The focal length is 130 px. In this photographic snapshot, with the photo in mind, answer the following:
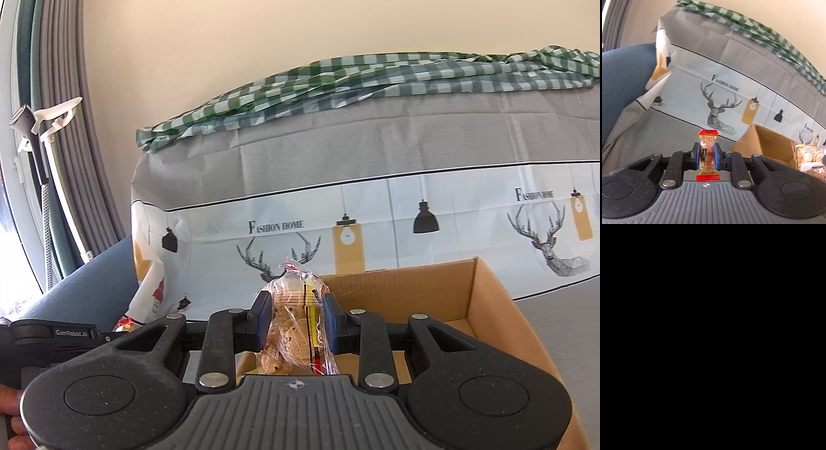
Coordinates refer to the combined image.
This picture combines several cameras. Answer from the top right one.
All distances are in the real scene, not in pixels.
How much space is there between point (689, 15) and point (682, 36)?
10.1 cm

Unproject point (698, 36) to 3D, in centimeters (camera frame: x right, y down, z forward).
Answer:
(-6.1, -30.9, 45.7)

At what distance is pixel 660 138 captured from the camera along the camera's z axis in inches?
12.73

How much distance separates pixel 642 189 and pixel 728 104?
0.52 meters

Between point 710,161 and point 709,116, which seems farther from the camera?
point 709,116

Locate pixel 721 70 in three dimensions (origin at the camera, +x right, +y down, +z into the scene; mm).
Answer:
(33, -176, 522)

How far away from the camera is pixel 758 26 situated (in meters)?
0.56

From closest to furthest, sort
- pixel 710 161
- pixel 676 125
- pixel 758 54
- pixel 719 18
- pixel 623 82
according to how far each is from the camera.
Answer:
pixel 710 161 → pixel 623 82 → pixel 676 125 → pixel 719 18 → pixel 758 54

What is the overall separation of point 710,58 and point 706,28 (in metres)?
0.14

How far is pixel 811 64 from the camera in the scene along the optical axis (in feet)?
2.13

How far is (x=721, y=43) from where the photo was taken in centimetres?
48.6

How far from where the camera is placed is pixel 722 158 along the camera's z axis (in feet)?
0.34

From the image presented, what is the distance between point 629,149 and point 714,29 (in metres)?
0.53

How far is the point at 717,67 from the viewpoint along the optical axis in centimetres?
51.7

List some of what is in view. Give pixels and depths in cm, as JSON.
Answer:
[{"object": "small wrapped candy", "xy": [707, 155], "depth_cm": 13.5}, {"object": "brown cardboard box", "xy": [766, 141], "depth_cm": 38.2}, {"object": "dark blue cushion", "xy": [607, 86], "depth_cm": 18.6}]

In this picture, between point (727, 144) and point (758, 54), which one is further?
point (758, 54)

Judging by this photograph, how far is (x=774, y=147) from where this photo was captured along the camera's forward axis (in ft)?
1.30

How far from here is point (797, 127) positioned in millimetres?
627
